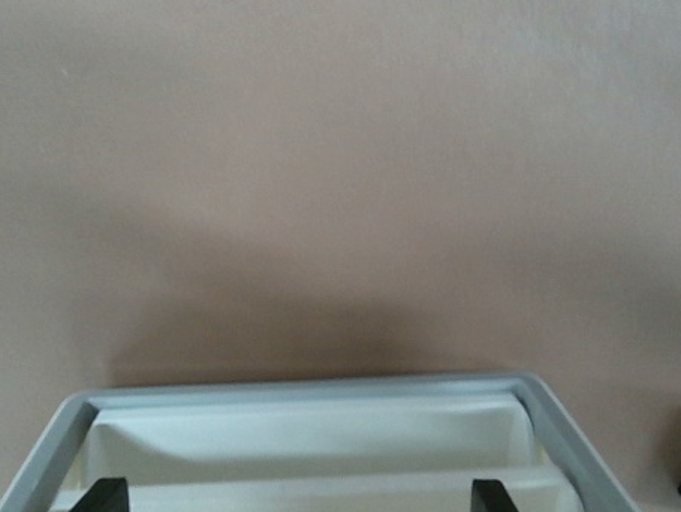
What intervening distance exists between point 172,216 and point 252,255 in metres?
0.05

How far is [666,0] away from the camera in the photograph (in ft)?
0.96

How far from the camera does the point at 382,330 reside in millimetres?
348

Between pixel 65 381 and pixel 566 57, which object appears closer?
pixel 566 57

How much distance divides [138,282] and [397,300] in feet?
0.49

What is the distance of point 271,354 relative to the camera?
13.82 inches

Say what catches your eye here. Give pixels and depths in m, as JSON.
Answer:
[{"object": "pale drawer tray", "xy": [301, 439], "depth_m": 0.341}]

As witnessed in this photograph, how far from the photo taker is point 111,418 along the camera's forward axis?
0.33 meters

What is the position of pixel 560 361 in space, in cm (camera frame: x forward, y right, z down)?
(36.1, 13.8, 6.6)

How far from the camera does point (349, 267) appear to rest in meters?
0.33

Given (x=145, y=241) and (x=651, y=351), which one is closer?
(x=145, y=241)

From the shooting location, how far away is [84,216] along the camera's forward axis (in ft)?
1.04

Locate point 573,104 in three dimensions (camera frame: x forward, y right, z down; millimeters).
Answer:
(307, 122, -79)

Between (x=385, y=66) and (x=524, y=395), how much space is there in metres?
0.20

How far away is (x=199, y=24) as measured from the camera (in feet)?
0.94

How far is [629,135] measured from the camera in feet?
1.03

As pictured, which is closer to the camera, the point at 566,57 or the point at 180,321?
the point at 566,57

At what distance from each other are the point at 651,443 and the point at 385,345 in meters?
0.20
